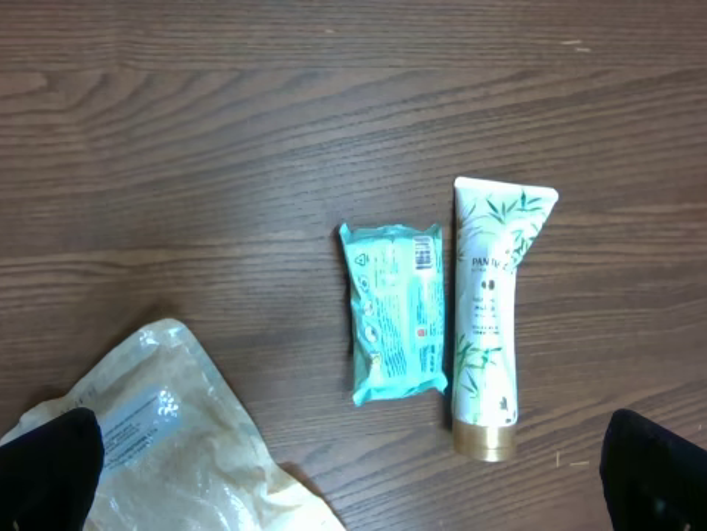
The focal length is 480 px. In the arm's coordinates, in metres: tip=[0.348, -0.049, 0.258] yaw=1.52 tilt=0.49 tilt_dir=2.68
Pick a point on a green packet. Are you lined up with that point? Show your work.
Green packet: at (392, 252)
Going straight down, the gripper lands at: (267, 307)
Error right in the image: about 0.088 m
Error up in the image: about 0.042 m
Image right, in the arm's axes = (cos(yaw), sin(yaw)) = (cos(1.52), sin(1.52)) = (0.051, 0.999)
Image up, in the arm's axes = (-sin(yaw), cos(yaw)) = (-0.999, 0.051)
Move = error right * image right + error up * image up = 0.088 * (0.051, 0.999) + 0.042 * (-0.999, 0.051) = (-0.037, 0.090) m
New position = tip + move = (0.348, -0.049) + (-0.037, 0.090) = (0.311, 0.041) m
Length of the move = sqrt((-0.037)^2 + 0.090^2) = 0.097 m
Lined up (within 0.02 m)? 0.097 >= 0.02, so no
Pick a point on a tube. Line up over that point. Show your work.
Tube: at (504, 211)
Going straight down, the gripper lands at: (267, 307)
Error right in the image: about 0.172 m
Error up in the image: about 0.074 m
Image right, in the arm's axes = (cos(yaw), sin(yaw)) = (cos(1.52), sin(1.52)) = (0.051, 0.999)
Image up, in the arm's axes = (-sin(yaw), cos(yaw)) = (-0.999, 0.051)
Move = error right * image right + error up * image up = 0.172 * (0.051, 0.999) + 0.074 * (-0.999, 0.051) = (-0.065, 0.176) m
New position = tip + move = (0.348, -0.049) + (-0.065, 0.176) = (0.283, 0.127) m
Length of the move = sqrt((-0.065)^2 + 0.176^2) = 0.188 m
Lined up to begin with (within 0.02 m)? 0.188 >= 0.02, so no
